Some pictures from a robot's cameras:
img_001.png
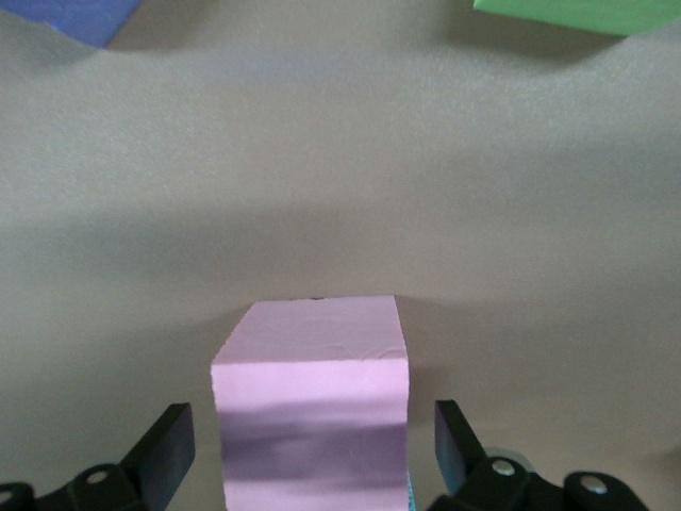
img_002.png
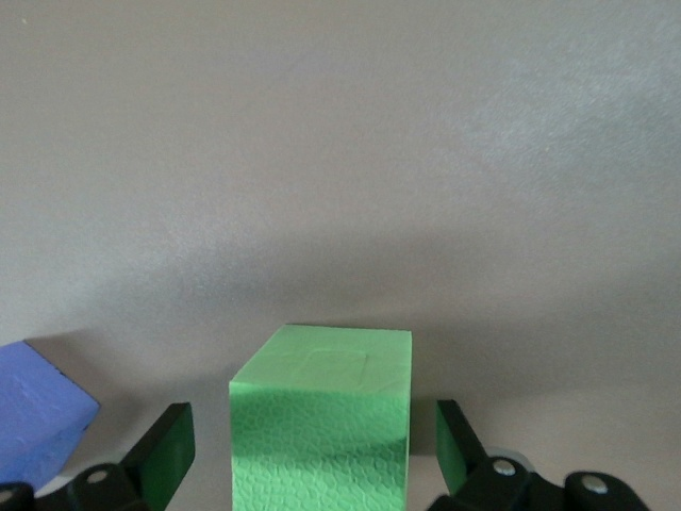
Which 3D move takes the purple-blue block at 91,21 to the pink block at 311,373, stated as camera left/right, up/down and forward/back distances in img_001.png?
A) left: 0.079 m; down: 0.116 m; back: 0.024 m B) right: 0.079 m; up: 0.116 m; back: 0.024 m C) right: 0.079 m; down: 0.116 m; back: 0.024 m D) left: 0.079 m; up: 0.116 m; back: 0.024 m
C
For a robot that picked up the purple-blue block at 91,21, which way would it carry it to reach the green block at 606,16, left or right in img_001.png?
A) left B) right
B
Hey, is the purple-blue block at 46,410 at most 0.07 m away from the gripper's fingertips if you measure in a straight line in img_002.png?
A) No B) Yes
A
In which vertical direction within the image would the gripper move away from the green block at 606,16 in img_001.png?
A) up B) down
B
